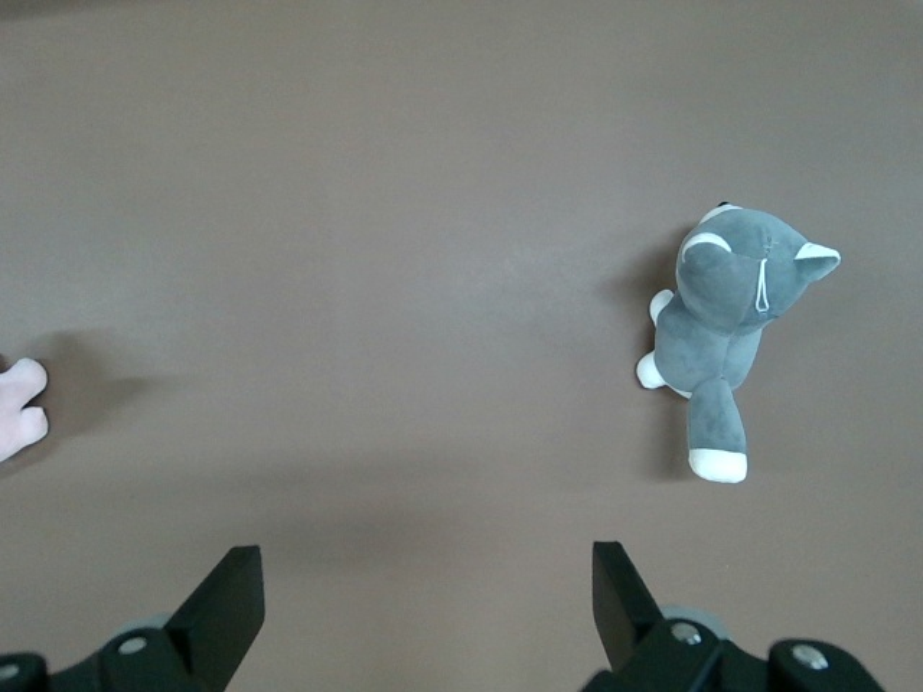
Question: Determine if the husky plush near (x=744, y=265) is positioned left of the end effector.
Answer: No.

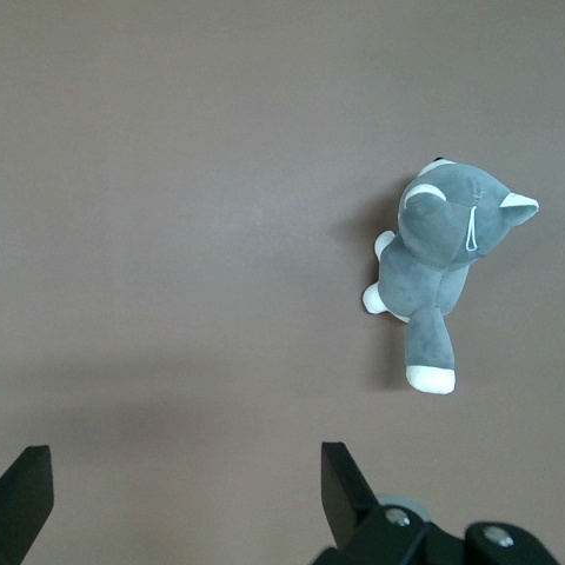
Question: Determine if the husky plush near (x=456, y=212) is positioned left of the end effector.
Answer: No.

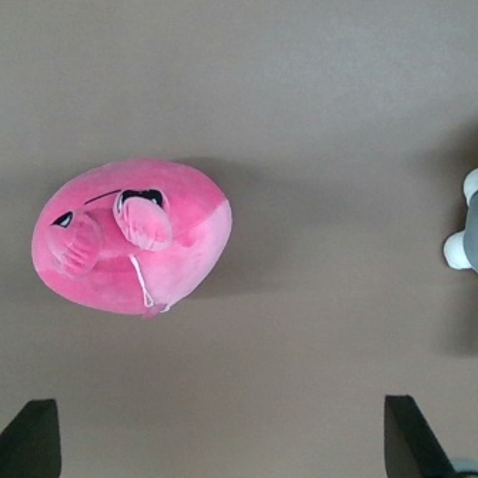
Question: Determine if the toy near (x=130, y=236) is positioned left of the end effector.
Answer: Yes.

